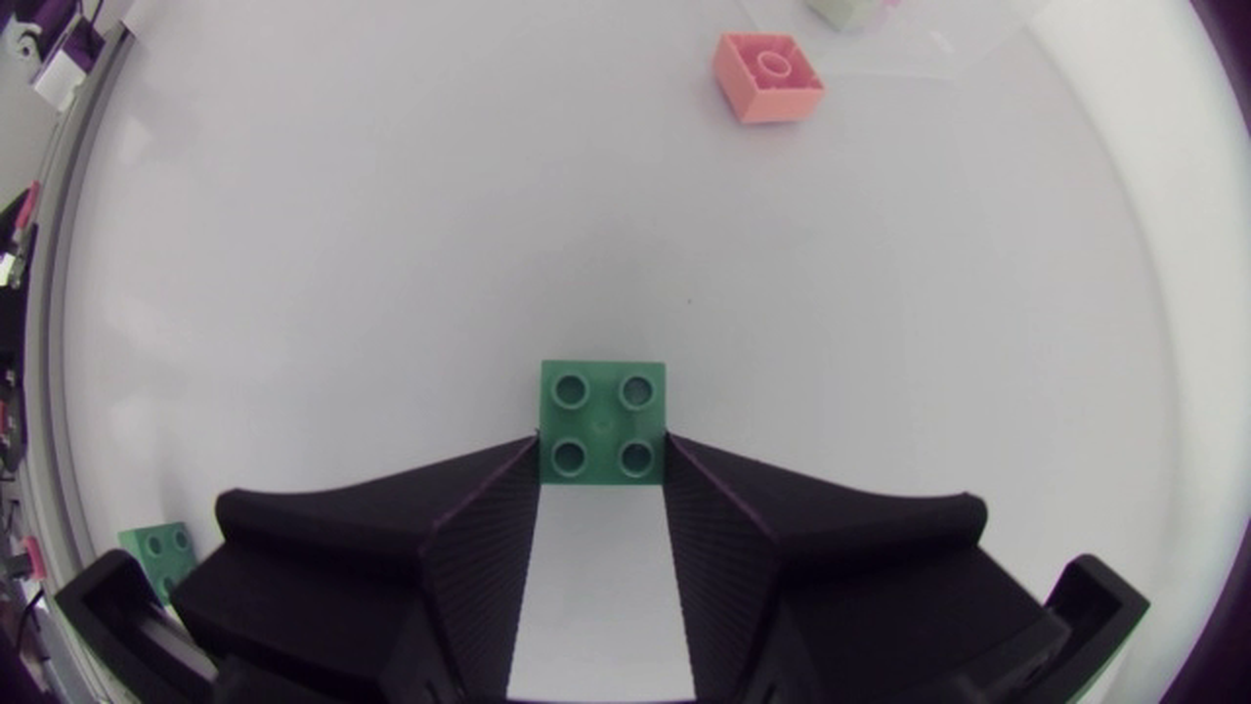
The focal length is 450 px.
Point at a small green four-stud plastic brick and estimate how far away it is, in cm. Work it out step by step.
Pixel: (601, 399)
Endpoints: (540, 422), (665, 422)
Span in pixels = 665 - 540 = 125 px
Actual span ≈ 3.0 cm
Depth = focal length * actual span / span in pixels = 450 * 3.0 / 125 = 10.8 cm
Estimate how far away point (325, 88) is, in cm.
14.7
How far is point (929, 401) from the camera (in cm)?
13.4
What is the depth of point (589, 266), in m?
0.136
